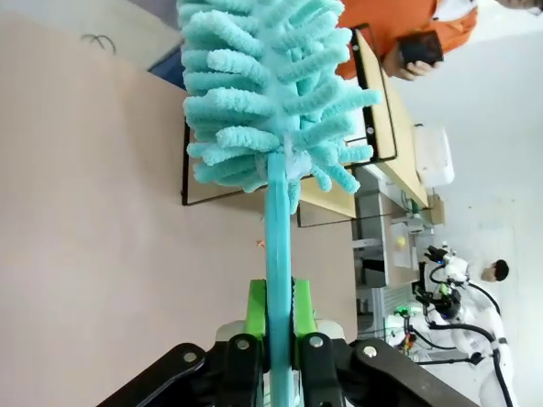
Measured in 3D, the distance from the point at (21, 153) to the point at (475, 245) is 394cm.
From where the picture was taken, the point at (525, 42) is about 162cm away.
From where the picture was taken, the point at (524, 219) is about 292cm away.
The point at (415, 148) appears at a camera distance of 64cm.
